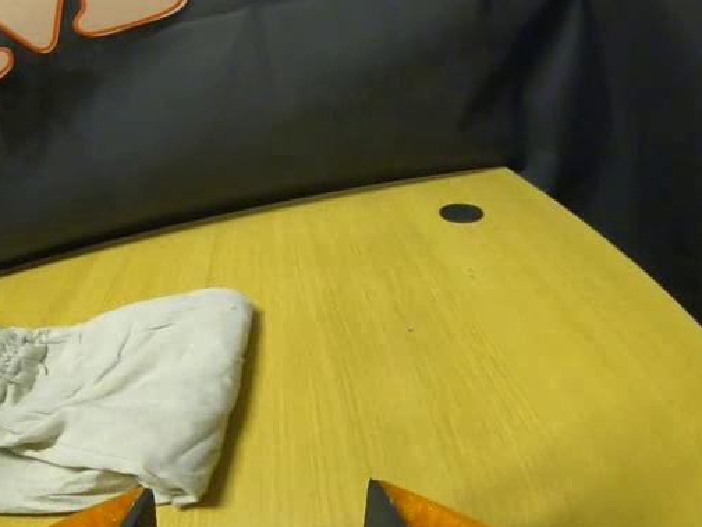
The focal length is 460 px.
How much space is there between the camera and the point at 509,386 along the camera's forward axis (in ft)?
1.024

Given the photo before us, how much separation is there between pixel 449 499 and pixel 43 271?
27.64 inches

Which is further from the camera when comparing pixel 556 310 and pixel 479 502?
pixel 556 310

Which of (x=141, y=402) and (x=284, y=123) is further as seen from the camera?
(x=284, y=123)

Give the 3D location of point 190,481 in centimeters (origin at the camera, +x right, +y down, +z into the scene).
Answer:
(-9.2, 15.0, 22.6)

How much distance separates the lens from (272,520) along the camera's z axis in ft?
0.752

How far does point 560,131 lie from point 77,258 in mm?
851

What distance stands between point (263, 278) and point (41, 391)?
0.910ft

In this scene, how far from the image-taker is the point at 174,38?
49.4cm

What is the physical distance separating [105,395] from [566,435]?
351 millimetres

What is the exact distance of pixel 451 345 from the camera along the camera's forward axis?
363 millimetres

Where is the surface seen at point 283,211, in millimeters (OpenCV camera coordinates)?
(-98, -89, 656)

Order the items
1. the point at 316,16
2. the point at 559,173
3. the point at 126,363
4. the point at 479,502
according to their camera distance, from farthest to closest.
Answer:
the point at 559,173, the point at 316,16, the point at 126,363, the point at 479,502

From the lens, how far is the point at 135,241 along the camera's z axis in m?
0.648

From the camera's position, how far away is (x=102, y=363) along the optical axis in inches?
13.44

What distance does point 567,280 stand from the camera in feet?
1.383

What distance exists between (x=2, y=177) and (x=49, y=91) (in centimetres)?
18.0

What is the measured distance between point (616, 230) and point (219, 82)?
0.751 meters

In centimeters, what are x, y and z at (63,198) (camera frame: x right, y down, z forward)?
(-43.4, -12.7, 57.9)

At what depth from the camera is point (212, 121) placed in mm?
574

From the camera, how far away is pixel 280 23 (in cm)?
51.3

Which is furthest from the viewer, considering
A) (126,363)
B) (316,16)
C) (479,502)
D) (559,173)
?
(559,173)
